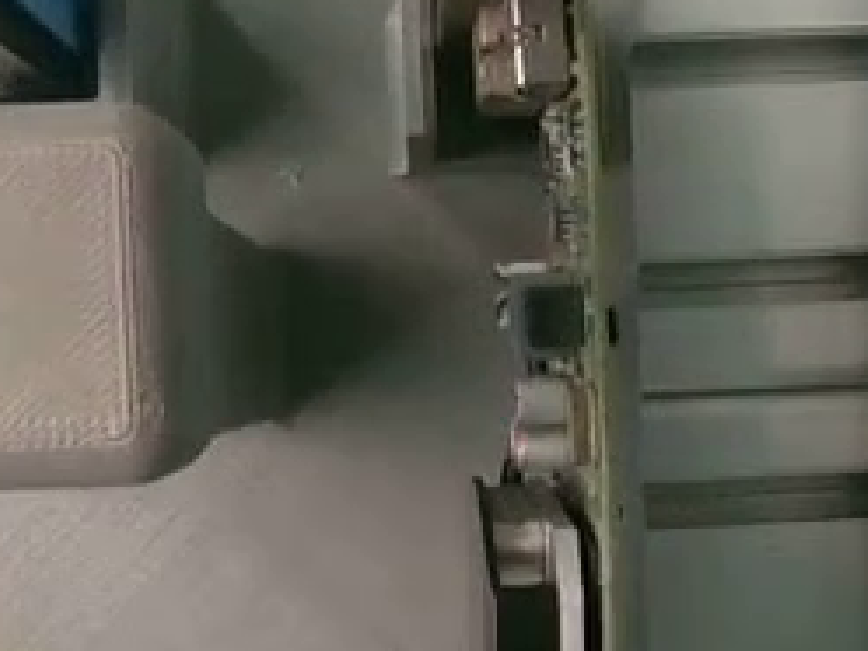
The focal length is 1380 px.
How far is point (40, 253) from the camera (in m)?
0.101
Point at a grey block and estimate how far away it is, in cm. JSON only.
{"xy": [22, 274], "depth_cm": 10.1}
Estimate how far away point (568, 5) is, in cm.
16.2
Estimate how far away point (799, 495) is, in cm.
25.1
